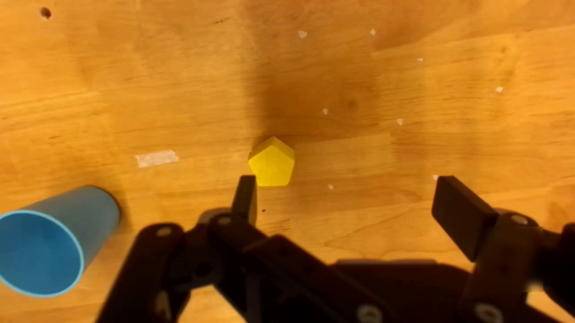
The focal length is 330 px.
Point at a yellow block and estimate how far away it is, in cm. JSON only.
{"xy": [272, 156], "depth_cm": 28.8}
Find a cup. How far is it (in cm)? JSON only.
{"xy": [38, 254], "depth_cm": 31.3}
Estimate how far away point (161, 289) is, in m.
0.08
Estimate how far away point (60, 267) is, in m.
0.31
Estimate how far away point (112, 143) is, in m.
0.33
